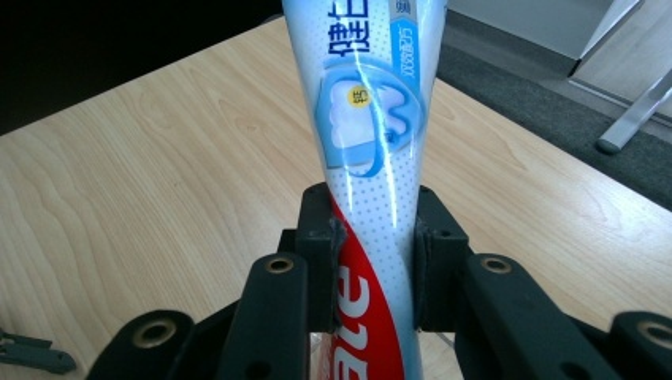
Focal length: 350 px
depth of the tube at 368,119: 8.4cm
measured depth of the small grey bracket at 32,352: 20.2cm
the surface at 27,132 depth estimate: 35.6cm
proximity winner the surface at 314,220 vs the surface at 569,60: the surface at 314,220
depth of the surface at 347,200: 8.4cm
